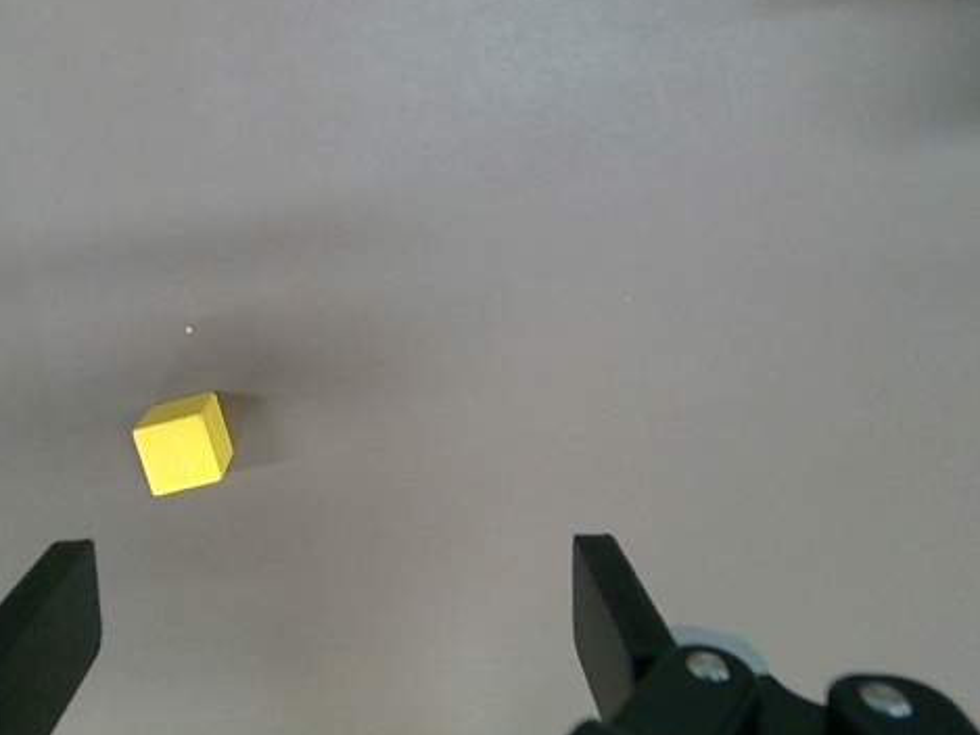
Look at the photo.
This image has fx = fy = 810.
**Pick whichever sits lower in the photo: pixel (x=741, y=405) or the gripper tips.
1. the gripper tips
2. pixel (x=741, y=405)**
1.

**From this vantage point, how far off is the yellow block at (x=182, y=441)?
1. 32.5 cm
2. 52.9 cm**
2.

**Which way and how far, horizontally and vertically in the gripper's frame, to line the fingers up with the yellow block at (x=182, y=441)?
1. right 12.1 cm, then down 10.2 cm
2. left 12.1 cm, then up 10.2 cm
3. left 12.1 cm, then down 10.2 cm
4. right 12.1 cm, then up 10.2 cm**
3.

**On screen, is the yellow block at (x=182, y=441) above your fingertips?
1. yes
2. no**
1.

